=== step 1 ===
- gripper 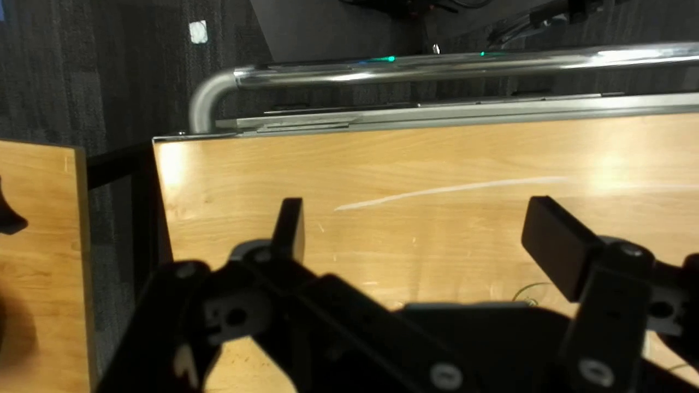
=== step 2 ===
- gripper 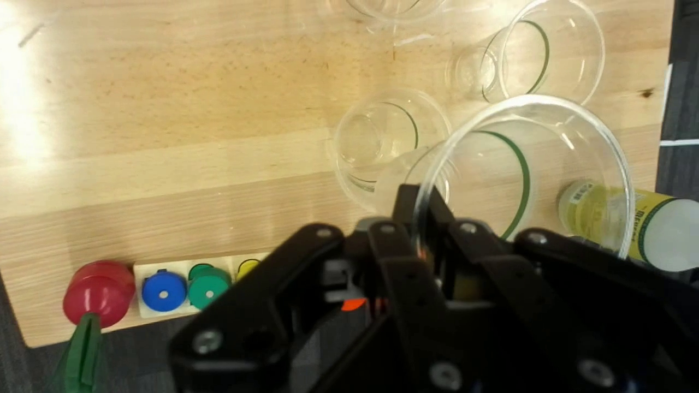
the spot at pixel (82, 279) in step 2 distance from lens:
0.331 meters
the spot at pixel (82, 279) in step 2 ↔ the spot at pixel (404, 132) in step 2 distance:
0.317 meters
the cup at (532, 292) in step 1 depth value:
0.409 meters
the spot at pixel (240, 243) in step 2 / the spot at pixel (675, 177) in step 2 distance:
1.819 meters
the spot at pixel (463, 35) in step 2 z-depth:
0.401 meters
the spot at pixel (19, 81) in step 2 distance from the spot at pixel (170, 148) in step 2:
0.121 meters
